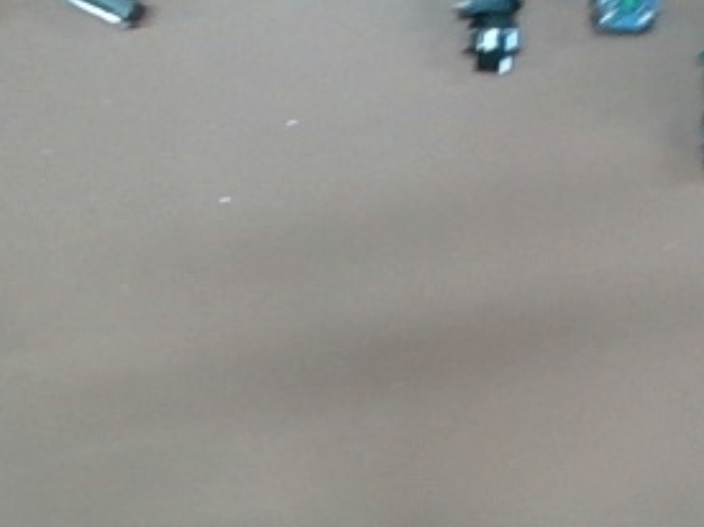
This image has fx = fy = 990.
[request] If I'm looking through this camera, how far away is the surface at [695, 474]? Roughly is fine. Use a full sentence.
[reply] The distance from the camera to the surface at [695, 474] is 68 centimeters.
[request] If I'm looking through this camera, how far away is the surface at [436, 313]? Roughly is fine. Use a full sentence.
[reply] The distance from the camera to the surface at [436, 313] is 66 centimeters.
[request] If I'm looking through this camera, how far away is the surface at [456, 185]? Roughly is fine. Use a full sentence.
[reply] The distance from the camera to the surface at [456, 185] is 63 centimeters.
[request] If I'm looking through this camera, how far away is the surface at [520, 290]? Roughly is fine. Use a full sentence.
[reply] The distance from the camera to the surface at [520, 290] is 65 centimeters.
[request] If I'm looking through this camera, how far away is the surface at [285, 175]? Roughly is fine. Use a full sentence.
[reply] The distance from the camera to the surface at [285, 175] is 64 centimeters.
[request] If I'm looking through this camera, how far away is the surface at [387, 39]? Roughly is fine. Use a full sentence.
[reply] The distance from the camera to the surface at [387, 39] is 61 centimeters.
